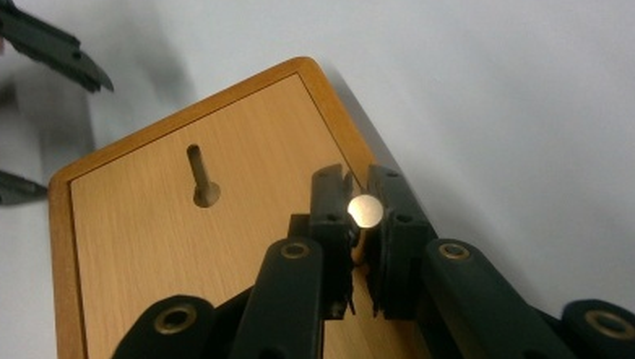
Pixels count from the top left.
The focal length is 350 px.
> Is the point at (x=26, y=291) more remote from the camera than the point at (x=59, y=270)? Yes or no?
yes
> Need depth of the point at (x=479, y=270) from the camera. Measure in metres. Number only.
0.062
> Is the point at (x=57, y=148) in excess of 0.4 meters from the lens? Yes or no?
no
> I'm checking: the point at (x=306, y=65) further than 0.07 meters from the camera? Yes or no?
yes
> What's the distance to the point at (x=387, y=322) from the camera position, in metres? Number only.
0.087
> What's the camera depth reading for the point at (x=374, y=153), in metres? Number only.
0.145
